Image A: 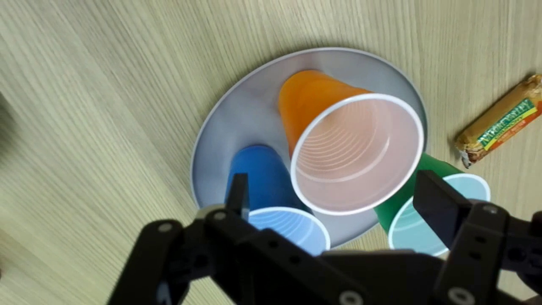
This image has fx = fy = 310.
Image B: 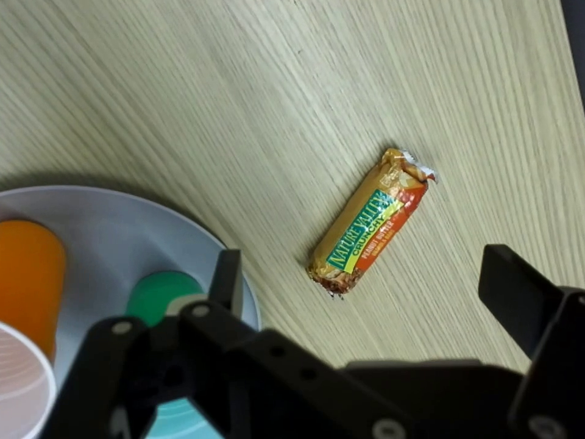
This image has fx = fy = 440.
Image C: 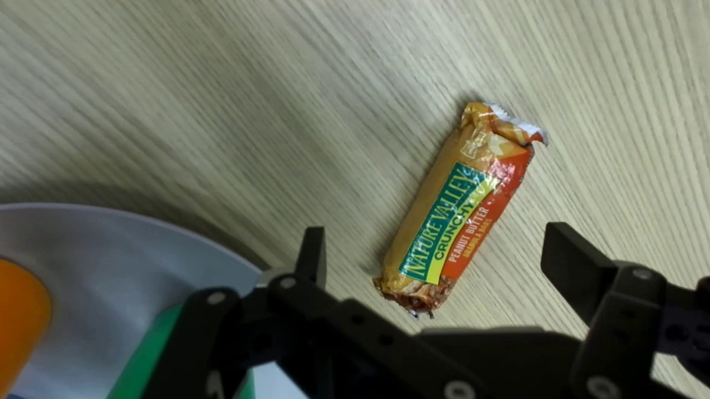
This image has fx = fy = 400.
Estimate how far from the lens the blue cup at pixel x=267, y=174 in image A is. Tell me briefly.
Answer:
26.5 centimetres.
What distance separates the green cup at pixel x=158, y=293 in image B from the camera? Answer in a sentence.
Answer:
I'd say 30.2 centimetres.
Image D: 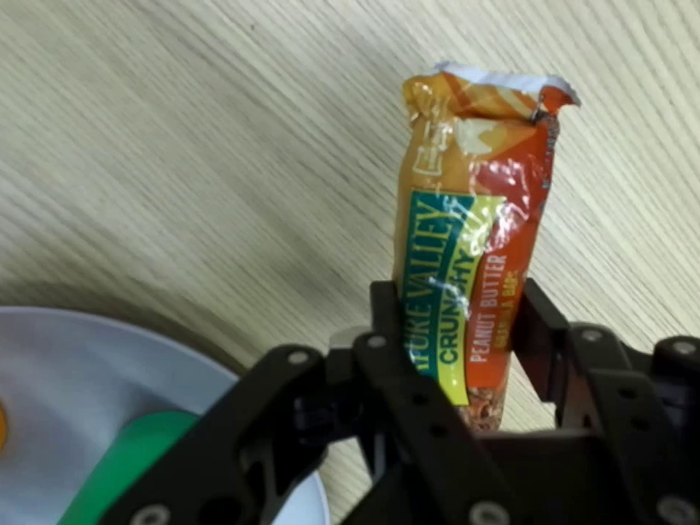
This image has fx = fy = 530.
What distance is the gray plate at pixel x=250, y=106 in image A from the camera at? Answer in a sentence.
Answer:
That's 29.7 centimetres.
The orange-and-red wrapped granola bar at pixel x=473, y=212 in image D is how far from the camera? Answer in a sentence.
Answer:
I'd say 13.7 centimetres.
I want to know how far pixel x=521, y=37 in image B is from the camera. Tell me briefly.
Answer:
Looks like 31.2 centimetres.
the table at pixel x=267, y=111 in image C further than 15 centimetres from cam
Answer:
Yes.
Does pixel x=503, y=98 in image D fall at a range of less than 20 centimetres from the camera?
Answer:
Yes.
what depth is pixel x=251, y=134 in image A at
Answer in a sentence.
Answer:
The camera is 31.5 centimetres from pixel x=251, y=134 in image A.
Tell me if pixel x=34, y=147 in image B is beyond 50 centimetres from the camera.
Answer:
No.
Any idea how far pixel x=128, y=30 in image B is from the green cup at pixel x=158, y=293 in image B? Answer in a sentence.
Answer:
I'd say 16.7 centimetres.
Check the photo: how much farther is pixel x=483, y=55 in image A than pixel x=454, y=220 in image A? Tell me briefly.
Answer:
About 20.1 centimetres.
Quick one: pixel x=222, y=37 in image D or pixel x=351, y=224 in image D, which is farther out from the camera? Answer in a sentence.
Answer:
Pixel x=351, y=224 in image D is further away.
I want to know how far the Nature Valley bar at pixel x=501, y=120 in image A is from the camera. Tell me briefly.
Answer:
34.6 centimetres or so.
